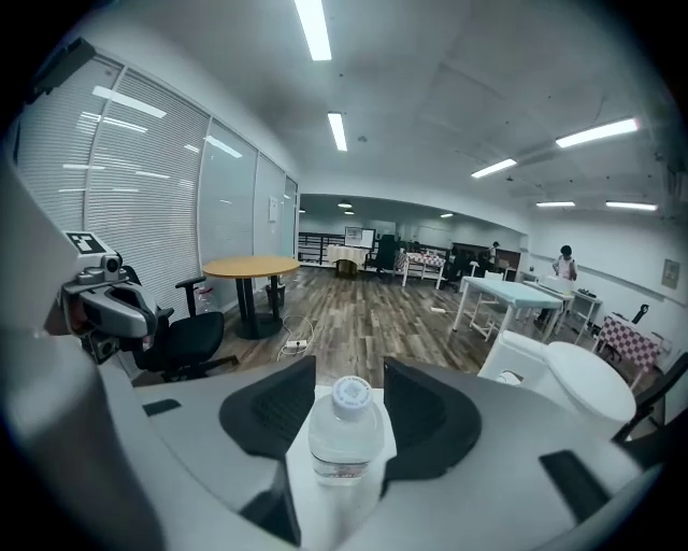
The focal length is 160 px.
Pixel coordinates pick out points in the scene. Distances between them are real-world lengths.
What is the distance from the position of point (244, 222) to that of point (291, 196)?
213.0cm

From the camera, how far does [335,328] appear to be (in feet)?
6.314

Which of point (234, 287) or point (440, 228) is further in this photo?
point (440, 228)

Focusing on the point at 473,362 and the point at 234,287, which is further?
the point at 234,287

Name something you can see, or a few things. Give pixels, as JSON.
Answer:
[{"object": "white cap", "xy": [352, 395]}]

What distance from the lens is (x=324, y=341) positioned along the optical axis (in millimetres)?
1663

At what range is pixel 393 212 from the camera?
4.925 meters

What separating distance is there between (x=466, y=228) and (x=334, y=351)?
5828mm

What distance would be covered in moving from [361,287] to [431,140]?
12.486 ft

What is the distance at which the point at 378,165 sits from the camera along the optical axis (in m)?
3.856

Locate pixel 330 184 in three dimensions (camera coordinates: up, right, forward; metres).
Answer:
(2.582, -0.446, 4.145)

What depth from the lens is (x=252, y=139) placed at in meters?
1.833

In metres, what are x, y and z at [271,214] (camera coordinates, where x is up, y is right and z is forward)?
(1.255, -1.500, 2.961)

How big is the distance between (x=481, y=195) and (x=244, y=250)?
6.152 meters

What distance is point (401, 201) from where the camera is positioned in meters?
4.158

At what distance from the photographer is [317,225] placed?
209.03 inches

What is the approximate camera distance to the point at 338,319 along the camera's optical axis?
213.5cm

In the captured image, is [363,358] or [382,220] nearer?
[363,358]
